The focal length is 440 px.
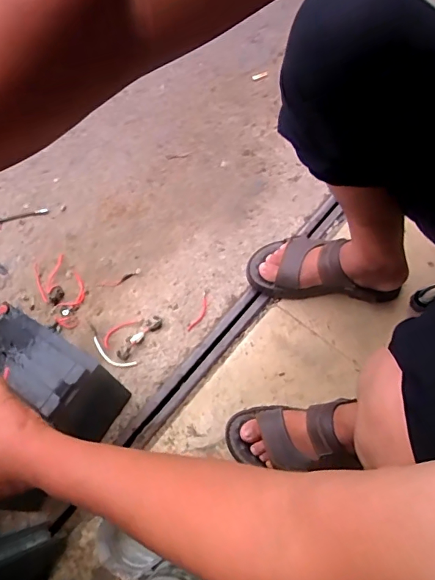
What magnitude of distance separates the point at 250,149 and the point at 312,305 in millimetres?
435

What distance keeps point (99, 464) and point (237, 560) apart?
0.494ft

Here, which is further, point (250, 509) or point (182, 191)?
point (182, 191)

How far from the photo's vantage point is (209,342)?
2.703 feet

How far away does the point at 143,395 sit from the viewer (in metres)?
0.789

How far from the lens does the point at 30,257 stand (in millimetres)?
974

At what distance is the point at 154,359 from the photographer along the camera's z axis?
818 mm

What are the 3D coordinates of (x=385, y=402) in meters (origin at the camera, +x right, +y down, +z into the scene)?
(0.105, 0.070, 0.276)

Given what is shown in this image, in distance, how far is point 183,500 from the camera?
312 mm

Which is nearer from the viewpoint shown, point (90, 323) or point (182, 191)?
point (90, 323)

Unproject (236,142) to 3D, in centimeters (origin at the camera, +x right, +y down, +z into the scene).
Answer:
(4.6, -35.5, 106.0)

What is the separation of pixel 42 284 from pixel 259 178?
535mm

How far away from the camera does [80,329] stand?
0.867 m

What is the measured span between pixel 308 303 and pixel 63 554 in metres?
0.582

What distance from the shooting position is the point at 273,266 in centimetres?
81.5

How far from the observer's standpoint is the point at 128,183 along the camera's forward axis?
3.392 feet

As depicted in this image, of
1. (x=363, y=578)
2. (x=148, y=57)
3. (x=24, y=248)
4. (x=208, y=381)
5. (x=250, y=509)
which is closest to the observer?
(x=363, y=578)

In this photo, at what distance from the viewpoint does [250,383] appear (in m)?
0.780

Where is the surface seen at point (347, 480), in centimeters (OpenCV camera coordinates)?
(8.0, 11.7, 27.1)

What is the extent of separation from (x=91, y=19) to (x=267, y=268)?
62.6 cm

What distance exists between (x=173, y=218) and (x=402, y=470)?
79.9 cm

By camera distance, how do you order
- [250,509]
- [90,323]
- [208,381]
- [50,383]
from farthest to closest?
[90,323] → [208,381] → [50,383] → [250,509]

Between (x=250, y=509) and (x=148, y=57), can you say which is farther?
(x=250, y=509)
